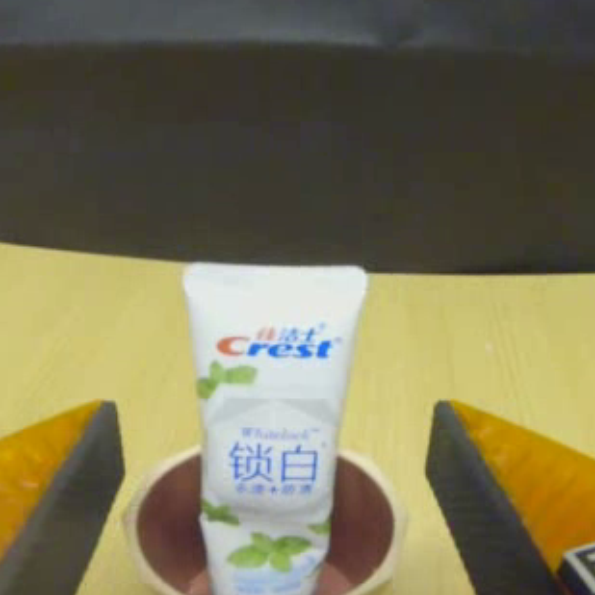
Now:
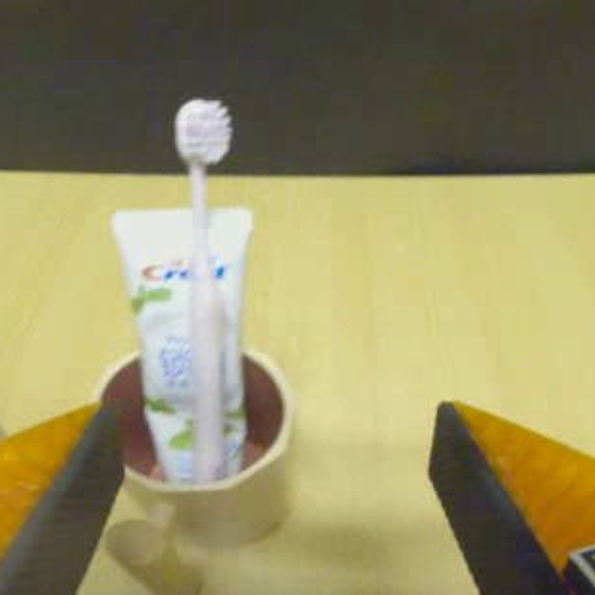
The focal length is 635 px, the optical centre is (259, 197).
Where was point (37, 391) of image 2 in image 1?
hidden
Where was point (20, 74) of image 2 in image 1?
[73, 133]
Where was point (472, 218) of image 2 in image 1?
[567, 312]
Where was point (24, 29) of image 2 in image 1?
[82, 83]
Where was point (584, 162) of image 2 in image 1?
out of view
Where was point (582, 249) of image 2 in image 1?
out of view
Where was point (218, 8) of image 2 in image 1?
[298, 70]
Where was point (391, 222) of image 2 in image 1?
[479, 316]
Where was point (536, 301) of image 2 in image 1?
out of view
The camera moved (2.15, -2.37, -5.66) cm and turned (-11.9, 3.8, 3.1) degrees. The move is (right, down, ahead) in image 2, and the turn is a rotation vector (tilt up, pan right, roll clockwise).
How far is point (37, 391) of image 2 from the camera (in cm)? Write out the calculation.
Match in image 1: hidden, so can't triangulate
Estimated depth ≈ 32.3 cm
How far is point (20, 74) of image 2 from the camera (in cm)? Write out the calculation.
Match in image 1: (73, 133)
Lens distortion: too large to triangulate
Estimated depth ≈ 48.9 cm
